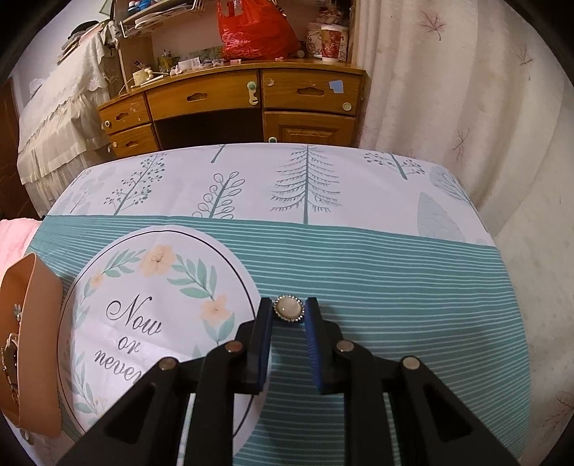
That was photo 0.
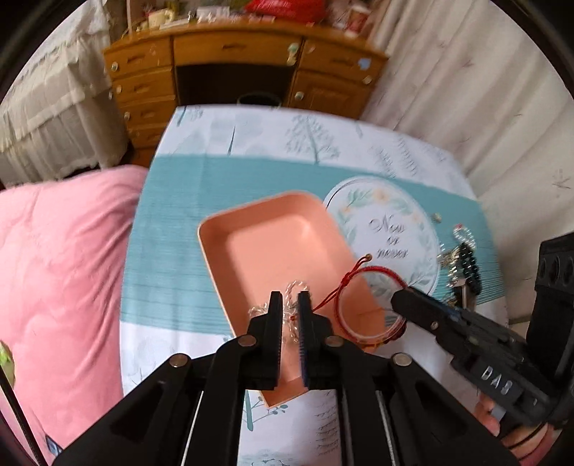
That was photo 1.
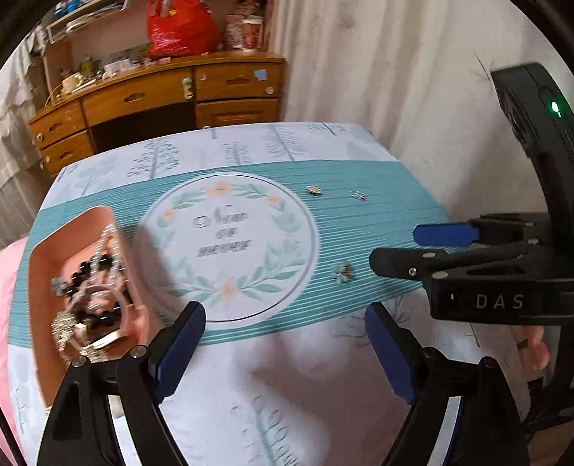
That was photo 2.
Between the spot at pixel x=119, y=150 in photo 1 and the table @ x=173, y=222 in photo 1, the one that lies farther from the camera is the spot at pixel x=119, y=150 in photo 1.
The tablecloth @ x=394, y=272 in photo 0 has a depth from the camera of 14.6 cm.
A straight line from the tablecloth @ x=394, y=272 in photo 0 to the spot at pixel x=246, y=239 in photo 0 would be 11.4 cm long.
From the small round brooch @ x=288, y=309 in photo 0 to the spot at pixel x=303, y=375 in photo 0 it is 4.0 cm.
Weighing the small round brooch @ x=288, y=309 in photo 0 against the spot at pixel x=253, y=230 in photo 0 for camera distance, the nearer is the small round brooch @ x=288, y=309 in photo 0.
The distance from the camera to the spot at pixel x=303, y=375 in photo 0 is 10.6 cm.
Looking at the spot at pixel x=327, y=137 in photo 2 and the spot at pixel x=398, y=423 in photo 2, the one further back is the spot at pixel x=327, y=137 in photo 2.
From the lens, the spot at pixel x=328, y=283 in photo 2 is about 21.5 cm away.
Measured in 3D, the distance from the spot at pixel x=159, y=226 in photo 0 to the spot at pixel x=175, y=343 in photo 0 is 10.9 cm.
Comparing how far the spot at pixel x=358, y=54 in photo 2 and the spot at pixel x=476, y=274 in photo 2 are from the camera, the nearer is the spot at pixel x=476, y=274 in photo 2.
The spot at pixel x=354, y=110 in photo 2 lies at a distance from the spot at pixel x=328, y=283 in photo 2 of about 51.4 cm.
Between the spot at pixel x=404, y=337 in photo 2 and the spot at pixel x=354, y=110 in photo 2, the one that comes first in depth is the spot at pixel x=404, y=337 in photo 2.
